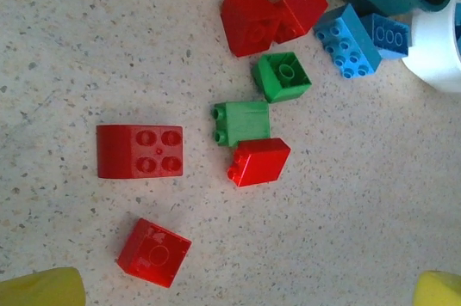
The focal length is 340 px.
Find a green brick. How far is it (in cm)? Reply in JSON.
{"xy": [243, 121], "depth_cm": 24.1}
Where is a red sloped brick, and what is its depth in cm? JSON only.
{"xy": [140, 151], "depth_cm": 19.5}
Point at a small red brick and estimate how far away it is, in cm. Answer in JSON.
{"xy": [153, 252], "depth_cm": 20.1}
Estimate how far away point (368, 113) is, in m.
0.352
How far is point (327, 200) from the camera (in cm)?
32.2
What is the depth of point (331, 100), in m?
0.317
